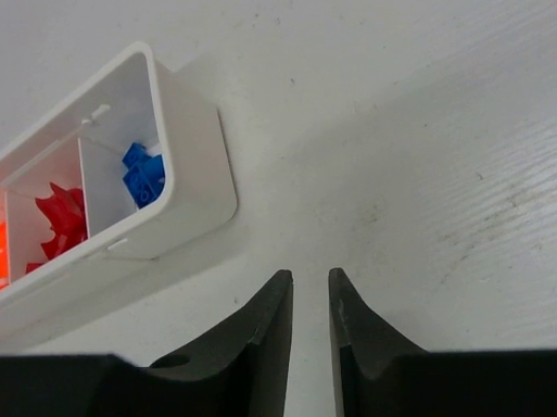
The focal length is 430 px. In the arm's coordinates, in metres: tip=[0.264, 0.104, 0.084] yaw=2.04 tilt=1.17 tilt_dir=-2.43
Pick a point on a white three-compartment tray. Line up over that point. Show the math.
White three-compartment tray: at (134, 100)
Spot straight below the gripper: (382, 289)
Offset right in the picture ≈ -0.132 m
Offset up in the picture ≈ 0.114 m
Picture right, in the arm's axes = (cos(yaw), sin(yaw)) = (cos(2.04), sin(2.04)) = (-0.452, 0.892)
Picture up, in the arm's axes = (-sin(yaw), cos(yaw)) = (-0.892, -0.452)
Move = offset right × picture right + offset up × picture up = -0.132 × (-0.452, 0.892) + 0.114 × (-0.892, -0.452) = (-0.042, -0.169) m
Target = tip + move = (0.264, 0.104) + (-0.042, -0.169) = (0.222, -0.065) m
Length of the move = √((-0.042)² + (-0.169)²) = 0.174 m
Lined up before moving (within 0.02 m)? 0.174 ≥ 0.02, so no
